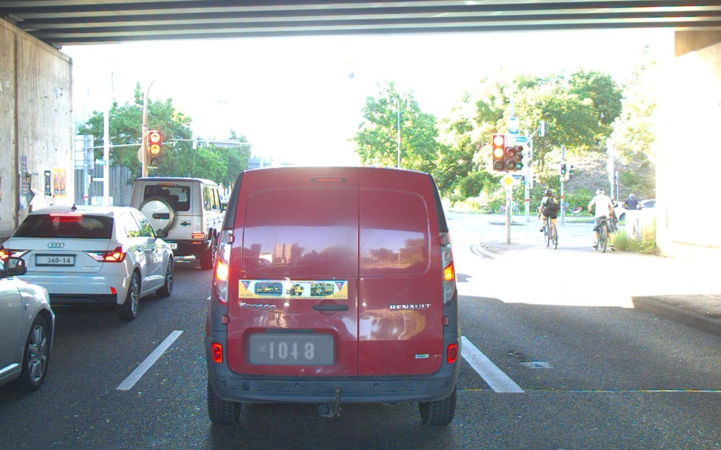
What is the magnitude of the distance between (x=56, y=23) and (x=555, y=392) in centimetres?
1460

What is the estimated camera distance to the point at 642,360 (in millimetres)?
8076

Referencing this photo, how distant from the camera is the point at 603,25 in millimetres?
18357

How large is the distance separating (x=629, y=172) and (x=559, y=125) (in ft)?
23.2

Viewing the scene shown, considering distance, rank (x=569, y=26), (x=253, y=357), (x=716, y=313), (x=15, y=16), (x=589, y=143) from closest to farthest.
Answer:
(x=253, y=357) → (x=716, y=313) → (x=15, y=16) → (x=569, y=26) → (x=589, y=143)

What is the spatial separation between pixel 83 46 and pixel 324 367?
16.6 metres

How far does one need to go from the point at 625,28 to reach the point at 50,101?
13.4 m

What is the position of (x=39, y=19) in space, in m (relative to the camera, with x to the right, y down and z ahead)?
(-6.93, -4.24, 16.74)

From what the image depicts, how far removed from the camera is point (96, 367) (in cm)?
728

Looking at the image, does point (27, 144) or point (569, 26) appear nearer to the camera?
point (27, 144)

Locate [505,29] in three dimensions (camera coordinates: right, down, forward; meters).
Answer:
(3.40, -4.38, 18.53)

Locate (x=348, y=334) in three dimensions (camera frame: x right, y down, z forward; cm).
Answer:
(-8, 66, 503)

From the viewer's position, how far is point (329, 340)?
198 inches

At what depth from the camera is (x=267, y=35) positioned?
18988mm

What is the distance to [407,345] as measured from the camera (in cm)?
509

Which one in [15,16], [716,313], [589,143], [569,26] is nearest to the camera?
[716,313]

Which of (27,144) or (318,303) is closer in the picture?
(318,303)

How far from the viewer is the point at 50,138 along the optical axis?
1812 cm

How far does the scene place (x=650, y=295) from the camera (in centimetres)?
1246

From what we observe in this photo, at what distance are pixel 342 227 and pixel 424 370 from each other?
1030mm

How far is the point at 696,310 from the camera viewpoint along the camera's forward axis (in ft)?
35.3

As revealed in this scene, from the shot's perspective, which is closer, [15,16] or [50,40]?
[15,16]

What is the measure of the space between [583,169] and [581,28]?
5431 cm
